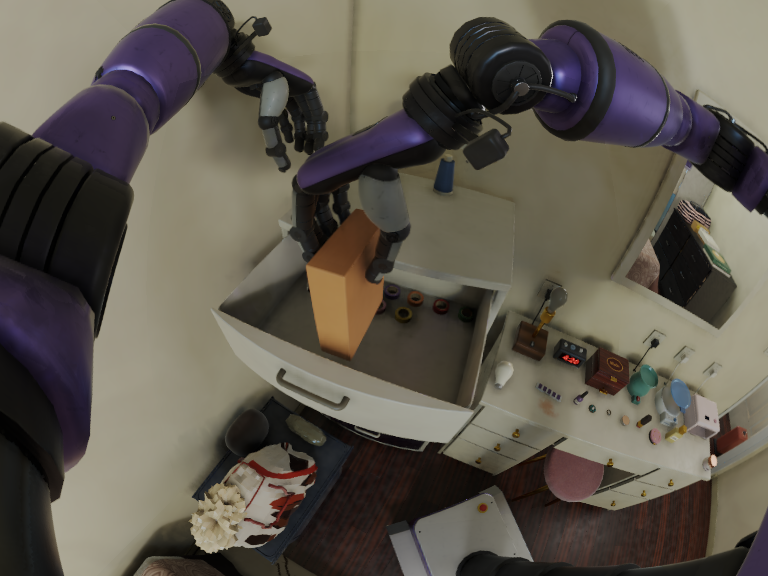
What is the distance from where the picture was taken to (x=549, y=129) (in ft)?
0.906

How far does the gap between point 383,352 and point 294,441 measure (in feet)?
2.197

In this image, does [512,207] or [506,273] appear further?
[512,207]

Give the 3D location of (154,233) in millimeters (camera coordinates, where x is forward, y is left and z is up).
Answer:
(506, 486, 116)

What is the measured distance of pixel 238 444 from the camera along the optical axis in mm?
852

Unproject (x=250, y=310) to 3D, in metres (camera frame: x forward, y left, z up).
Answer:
(0.646, 0.306, -0.052)

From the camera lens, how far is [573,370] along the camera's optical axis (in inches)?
37.45

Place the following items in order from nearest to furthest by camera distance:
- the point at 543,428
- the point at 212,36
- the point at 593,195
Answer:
1. the point at 212,36
2. the point at 593,195
3. the point at 543,428

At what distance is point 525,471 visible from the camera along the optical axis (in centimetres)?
133.0

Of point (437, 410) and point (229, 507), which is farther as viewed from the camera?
point (229, 507)

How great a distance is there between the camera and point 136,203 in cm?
43.9

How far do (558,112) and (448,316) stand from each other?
0.575m

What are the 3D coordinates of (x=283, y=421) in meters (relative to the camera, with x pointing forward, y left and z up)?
(1.085, 0.402, -0.534)

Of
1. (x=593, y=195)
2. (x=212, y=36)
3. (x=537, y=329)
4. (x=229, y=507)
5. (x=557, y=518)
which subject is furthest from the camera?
(x=557, y=518)

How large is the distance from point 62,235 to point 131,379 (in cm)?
71.3

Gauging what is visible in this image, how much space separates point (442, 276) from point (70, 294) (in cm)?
58.0

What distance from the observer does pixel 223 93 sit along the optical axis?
50.6 centimetres

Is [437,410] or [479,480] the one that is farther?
[479,480]

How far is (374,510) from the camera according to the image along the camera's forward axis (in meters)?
1.195

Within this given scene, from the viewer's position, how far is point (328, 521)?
1.137 metres

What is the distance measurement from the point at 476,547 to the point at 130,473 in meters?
1.273

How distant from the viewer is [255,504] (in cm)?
63.2

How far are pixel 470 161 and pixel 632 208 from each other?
874 mm
